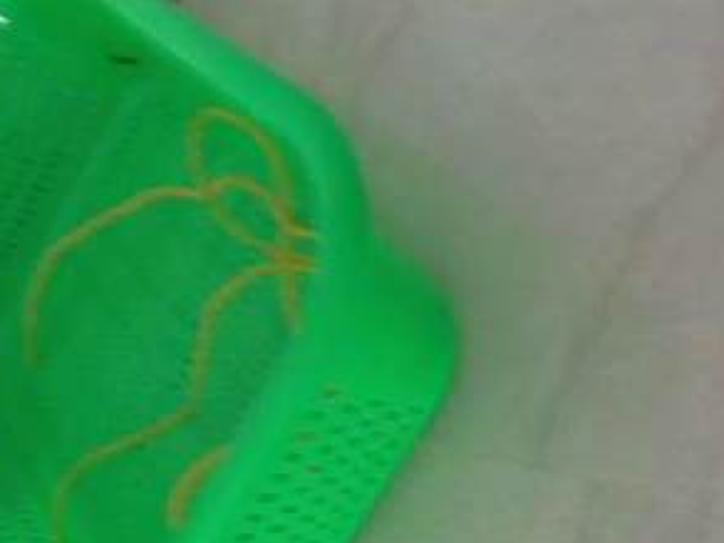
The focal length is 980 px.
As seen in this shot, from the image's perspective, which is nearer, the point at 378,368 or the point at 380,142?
the point at 378,368

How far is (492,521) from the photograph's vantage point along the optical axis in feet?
1.017

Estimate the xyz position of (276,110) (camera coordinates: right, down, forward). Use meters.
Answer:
(-0.024, -0.046, 0.291)

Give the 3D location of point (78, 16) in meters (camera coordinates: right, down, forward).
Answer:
(-0.138, -0.125, 0.514)

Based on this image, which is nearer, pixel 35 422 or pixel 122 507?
pixel 122 507

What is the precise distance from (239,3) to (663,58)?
262mm

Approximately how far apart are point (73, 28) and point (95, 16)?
0.019m

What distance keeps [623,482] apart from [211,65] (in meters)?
0.183

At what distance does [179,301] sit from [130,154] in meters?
0.110

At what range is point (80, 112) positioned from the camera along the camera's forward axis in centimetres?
55.2

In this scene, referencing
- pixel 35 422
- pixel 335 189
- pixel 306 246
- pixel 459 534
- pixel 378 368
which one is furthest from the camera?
pixel 35 422

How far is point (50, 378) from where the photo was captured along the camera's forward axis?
52.5cm

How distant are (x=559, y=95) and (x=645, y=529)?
0.521 ft

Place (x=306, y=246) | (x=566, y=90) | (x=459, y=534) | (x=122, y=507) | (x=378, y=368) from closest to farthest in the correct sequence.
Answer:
(x=378, y=368)
(x=459, y=534)
(x=566, y=90)
(x=306, y=246)
(x=122, y=507)

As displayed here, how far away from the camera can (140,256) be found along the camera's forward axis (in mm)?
502

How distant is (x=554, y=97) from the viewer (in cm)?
35.1

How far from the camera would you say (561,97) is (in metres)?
0.348

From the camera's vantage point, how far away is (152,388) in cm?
45.8

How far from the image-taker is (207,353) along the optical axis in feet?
1.432

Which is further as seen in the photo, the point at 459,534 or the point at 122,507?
the point at 122,507

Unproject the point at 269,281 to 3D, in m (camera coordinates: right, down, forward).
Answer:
(-0.038, 0.005, 0.423)

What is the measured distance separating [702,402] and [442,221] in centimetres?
13.1

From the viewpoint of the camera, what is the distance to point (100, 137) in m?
0.557
